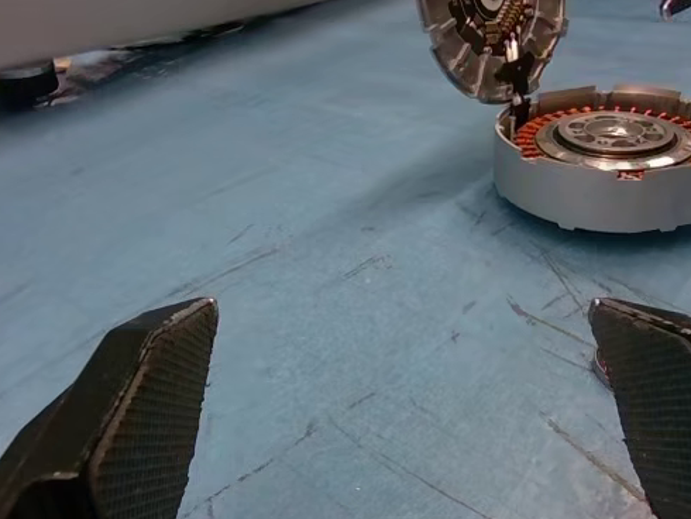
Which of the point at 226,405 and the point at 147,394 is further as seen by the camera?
the point at 226,405

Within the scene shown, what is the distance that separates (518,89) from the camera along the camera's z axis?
24.8 centimetres

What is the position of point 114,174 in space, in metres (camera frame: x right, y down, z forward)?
(-0.134, -0.050, 0.327)

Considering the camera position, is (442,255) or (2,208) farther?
(2,208)

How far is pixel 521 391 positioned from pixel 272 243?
124 mm

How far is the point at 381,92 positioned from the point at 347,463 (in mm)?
302

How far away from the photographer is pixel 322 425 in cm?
15.5

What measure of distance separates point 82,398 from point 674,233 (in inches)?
8.56

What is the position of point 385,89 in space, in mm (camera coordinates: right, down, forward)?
(29, -120, 396)

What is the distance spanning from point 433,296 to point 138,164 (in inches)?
8.60

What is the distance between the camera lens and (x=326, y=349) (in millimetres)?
181

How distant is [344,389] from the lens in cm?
16.5

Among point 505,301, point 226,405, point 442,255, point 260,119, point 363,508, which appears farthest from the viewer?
point 260,119

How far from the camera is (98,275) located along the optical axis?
0.235m

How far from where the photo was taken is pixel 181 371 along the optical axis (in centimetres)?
8.8

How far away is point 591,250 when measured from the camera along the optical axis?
0.688 feet

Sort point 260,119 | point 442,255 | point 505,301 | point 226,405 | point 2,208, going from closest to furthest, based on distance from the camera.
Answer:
point 226,405
point 505,301
point 442,255
point 2,208
point 260,119

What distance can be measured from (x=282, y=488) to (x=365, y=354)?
0.051 m

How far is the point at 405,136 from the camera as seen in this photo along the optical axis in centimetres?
32.1

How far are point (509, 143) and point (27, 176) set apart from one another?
0.285 metres

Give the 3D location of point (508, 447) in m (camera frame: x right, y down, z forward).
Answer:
(0.042, 0.049, 0.142)

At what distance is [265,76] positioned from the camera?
1.509 feet

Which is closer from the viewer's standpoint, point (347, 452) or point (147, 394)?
point (147, 394)
